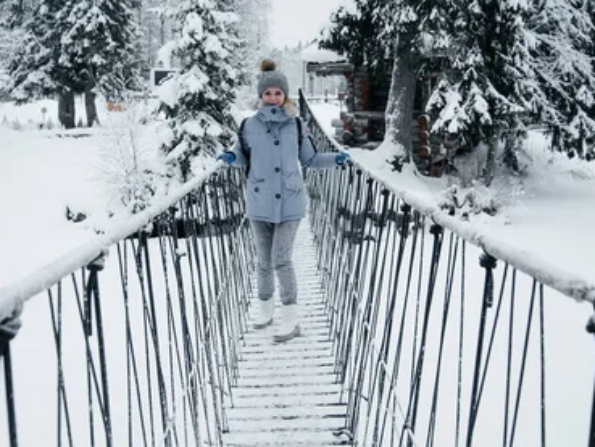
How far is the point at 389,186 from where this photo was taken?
2613 millimetres

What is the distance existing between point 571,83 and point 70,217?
11820 millimetres

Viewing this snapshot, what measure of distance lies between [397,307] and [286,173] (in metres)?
4.41

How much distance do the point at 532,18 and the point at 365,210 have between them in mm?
10172

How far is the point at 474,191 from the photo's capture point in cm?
1032

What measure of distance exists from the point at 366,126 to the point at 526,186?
15.6ft

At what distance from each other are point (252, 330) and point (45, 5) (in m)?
16.6

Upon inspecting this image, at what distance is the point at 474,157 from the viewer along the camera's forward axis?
11.6 meters

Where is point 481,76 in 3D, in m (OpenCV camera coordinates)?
(3.60, -2.90, 10.06)

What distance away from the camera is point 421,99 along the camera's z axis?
1378 centimetres

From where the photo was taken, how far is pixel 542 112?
38.0ft

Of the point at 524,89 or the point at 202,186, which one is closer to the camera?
the point at 202,186

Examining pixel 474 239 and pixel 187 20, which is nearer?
pixel 474 239

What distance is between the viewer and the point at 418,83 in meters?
13.7

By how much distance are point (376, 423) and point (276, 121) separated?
209 centimetres

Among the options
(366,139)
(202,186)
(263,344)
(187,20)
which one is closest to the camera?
(202,186)

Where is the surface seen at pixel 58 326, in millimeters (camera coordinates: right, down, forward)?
(-600, 259, 1241)

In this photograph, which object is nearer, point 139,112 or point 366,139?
point 139,112

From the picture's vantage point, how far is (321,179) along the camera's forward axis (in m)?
8.24

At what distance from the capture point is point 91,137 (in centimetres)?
1587

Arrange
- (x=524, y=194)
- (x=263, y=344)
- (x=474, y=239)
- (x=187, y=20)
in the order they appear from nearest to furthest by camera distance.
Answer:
1. (x=474, y=239)
2. (x=263, y=344)
3. (x=187, y=20)
4. (x=524, y=194)

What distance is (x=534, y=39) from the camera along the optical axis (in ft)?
34.6

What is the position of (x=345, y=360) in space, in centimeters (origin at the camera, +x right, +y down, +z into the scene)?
(30, 87, 327)
